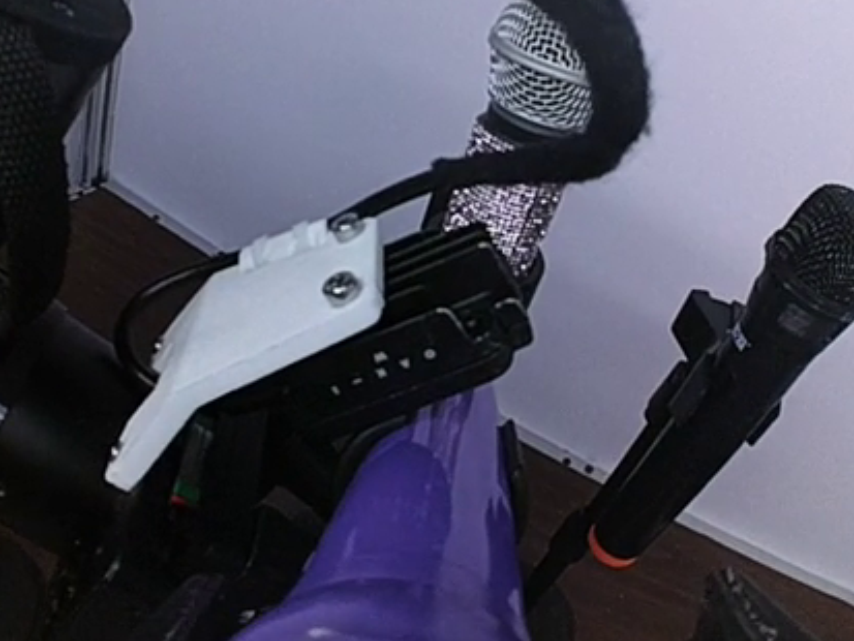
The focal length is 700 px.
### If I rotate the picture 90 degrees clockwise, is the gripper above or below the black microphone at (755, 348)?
above

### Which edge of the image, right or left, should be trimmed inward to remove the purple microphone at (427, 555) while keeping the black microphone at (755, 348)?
left

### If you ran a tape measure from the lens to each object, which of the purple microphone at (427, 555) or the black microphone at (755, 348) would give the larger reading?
the black microphone

